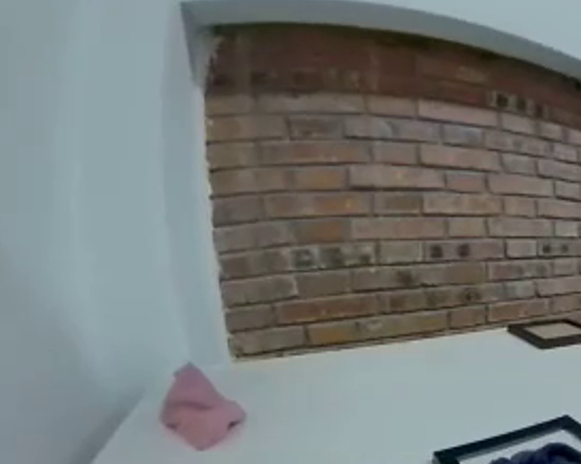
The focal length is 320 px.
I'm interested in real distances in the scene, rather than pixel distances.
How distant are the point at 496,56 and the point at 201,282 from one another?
0.934m

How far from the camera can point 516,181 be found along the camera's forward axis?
737mm

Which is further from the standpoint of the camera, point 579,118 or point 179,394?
point 579,118

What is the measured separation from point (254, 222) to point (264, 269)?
0.104 metres

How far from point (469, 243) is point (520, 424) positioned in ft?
1.922

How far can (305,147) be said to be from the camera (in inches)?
28.91

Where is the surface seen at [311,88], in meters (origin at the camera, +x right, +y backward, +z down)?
(0.036, -0.740, -0.327)

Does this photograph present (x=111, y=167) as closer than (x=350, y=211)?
Yes

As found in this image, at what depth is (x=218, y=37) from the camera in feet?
2.439

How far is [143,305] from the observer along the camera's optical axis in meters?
0.514

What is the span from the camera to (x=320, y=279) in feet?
2.368

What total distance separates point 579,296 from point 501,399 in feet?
2.645

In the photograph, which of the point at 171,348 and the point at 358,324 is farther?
the point at 358,324

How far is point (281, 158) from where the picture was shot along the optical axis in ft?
2.404

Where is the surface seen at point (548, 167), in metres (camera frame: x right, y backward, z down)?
(0.707, -0.739, -0.230)

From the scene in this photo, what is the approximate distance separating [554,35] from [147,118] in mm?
904

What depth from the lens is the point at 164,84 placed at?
1.792 ft

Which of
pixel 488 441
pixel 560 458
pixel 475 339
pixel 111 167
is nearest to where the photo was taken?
pixel 560 458

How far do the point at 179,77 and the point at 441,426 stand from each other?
700mm

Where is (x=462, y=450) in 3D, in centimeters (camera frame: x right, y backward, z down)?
(13.4, -19.4, 17.7)

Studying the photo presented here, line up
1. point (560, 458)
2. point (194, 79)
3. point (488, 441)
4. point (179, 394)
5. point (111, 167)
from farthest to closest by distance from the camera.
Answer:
1. point (194, 79)
2. point (111, 167)
3. point (179, 394)
4. point (488, 441)
5. point (560, 458)

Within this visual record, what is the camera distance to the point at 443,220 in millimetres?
731

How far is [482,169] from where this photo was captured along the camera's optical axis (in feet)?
2.420
